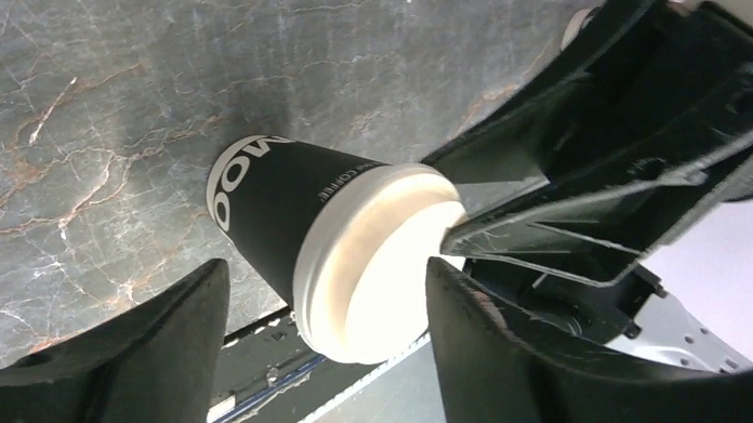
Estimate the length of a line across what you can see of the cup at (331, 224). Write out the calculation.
True size ≈ 8.1 cm
Endpoints: (308, 343), (345, 154)
Apparent size = √((345 − 308)² + (343 − 154)²) = 193 px
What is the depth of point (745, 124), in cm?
14.9
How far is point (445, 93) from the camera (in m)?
0.359
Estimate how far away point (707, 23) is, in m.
0.174
